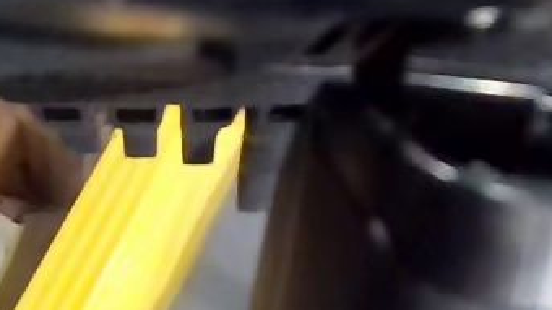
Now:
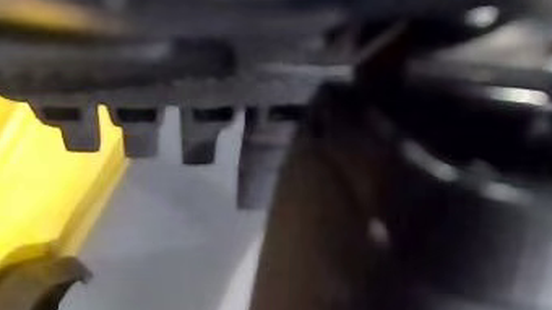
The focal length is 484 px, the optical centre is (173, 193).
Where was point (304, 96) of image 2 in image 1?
on the gripper
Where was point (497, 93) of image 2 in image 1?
moved
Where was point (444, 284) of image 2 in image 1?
on the gripper
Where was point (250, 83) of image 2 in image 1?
on the gripper
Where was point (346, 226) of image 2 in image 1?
on the gripper
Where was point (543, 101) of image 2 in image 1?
on the gripper
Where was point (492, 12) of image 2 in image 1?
on the gripper
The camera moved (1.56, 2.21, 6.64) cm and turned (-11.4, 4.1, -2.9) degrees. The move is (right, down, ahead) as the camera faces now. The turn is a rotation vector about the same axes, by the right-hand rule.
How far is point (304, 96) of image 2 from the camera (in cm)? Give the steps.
In image 1: it moves with the camera, so can't triangulate
Depth ≈ 7.3 cm
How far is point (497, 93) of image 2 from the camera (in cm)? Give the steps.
In image 1: it moved, so can't triangulate
Depth ≈ 5.0 cm
